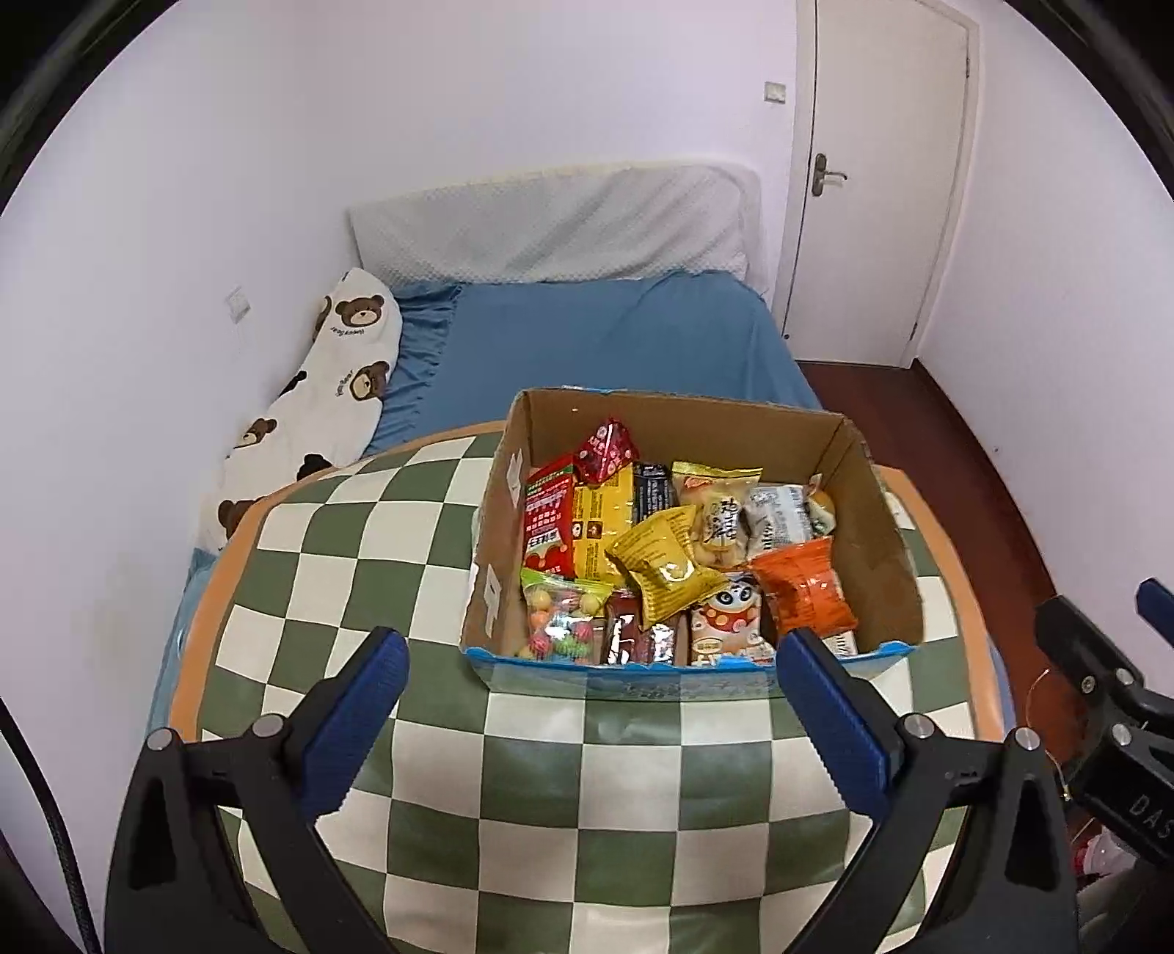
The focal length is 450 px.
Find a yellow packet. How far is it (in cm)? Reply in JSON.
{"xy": [664, 561], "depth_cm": 34.7}
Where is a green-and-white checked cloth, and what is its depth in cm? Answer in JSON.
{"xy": [602, 792], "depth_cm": 30.1}
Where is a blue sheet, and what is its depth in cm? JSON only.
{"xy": [602, 337], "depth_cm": 127.8}
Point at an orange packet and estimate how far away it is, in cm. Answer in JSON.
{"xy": [803, 587], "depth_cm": 32.0}
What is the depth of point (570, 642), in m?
0.338
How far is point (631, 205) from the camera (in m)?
1.373
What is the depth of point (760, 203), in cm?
138.3
